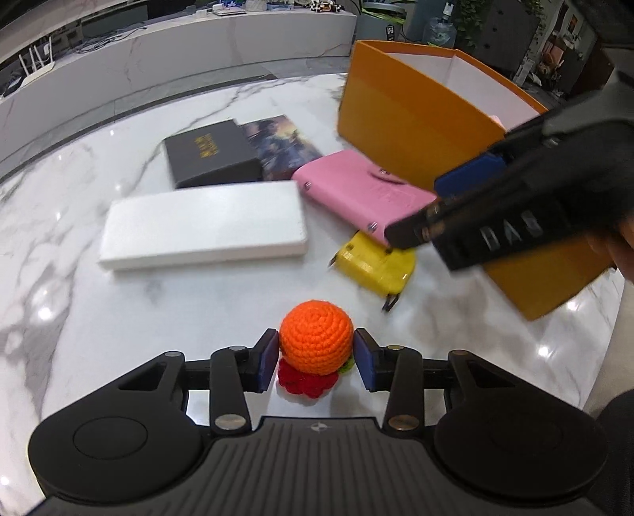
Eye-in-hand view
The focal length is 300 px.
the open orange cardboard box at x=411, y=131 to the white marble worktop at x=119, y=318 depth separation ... 44 mm
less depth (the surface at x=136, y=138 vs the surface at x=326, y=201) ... the surface at x=326, y=201
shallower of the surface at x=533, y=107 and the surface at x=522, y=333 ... the surface at x=522, y=333
